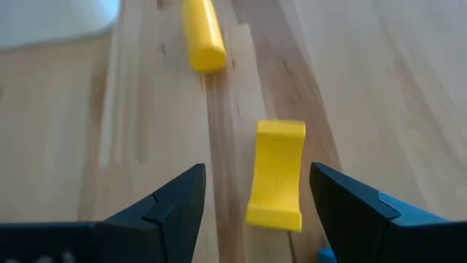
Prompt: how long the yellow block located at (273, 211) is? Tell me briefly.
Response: Tip to tip, the yellow block located at (273, 211) measures about 6.1 centimetres.

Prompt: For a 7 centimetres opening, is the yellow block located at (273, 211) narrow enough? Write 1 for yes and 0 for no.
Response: 1

